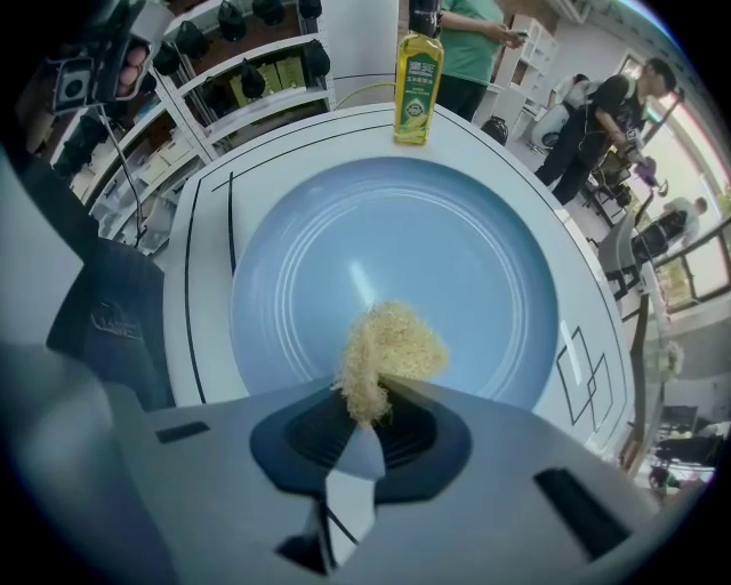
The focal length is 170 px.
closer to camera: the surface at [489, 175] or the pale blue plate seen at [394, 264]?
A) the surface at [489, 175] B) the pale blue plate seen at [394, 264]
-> B
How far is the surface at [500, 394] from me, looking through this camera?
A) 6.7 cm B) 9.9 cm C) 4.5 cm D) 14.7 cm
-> B
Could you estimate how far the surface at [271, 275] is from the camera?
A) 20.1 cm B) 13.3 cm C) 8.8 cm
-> B
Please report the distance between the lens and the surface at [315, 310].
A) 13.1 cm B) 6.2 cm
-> A
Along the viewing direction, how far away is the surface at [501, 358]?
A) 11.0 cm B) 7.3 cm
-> A
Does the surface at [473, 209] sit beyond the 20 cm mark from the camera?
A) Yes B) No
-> B
